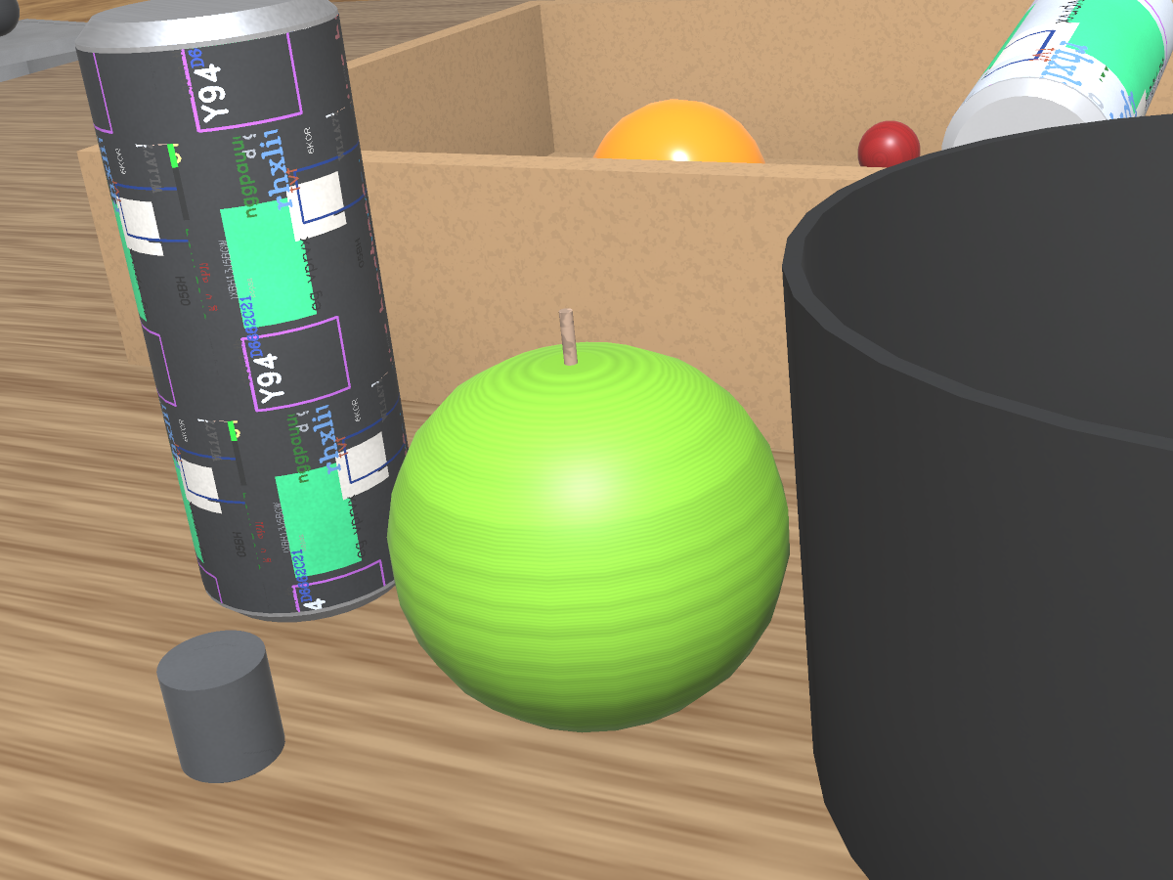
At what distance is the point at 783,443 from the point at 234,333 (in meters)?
0.157

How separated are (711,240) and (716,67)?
1.025ft

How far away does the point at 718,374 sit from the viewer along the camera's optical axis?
382mm

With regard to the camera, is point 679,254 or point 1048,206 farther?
point 679,254

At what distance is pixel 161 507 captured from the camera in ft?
1.261

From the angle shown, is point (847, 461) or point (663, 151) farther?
point (663, 151)

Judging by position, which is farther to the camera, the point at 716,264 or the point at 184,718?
the point at 716,264

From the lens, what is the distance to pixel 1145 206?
294mm

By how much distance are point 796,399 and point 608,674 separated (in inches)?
2.31

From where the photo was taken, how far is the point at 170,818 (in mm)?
263

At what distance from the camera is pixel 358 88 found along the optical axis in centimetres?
56.7

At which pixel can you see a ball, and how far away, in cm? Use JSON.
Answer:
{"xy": [888, 145], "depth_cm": 58.5}

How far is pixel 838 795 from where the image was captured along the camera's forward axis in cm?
23.8

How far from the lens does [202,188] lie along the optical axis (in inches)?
10.89

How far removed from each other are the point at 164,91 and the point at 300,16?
30 mm

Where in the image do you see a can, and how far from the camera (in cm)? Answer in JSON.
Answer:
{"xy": [255, 290], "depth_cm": 28.6}

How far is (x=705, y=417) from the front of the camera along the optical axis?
0.824ft

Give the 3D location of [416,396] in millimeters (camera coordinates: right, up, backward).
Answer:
(-52, 13, -436)

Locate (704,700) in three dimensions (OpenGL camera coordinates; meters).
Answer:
(0.023, -0.052, -0.281)
